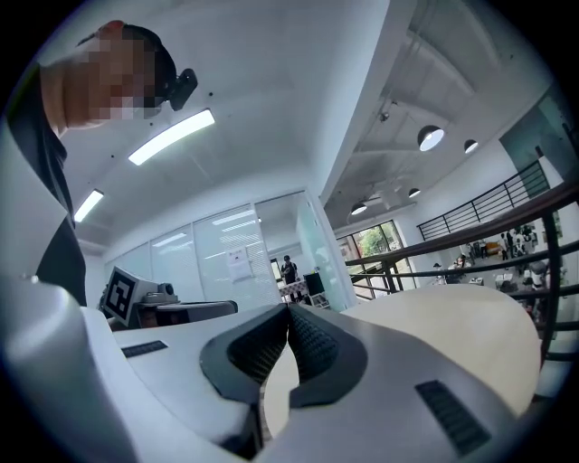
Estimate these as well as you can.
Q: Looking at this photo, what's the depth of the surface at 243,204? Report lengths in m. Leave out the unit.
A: 2.073
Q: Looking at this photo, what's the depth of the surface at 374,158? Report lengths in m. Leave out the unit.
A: 3.432
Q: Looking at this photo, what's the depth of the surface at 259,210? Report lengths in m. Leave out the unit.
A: 2.514
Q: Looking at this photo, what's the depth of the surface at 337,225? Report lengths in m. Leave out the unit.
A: 4.530
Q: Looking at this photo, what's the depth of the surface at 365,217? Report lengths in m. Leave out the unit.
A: 4.820
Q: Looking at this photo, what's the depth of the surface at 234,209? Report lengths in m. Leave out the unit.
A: 2.070
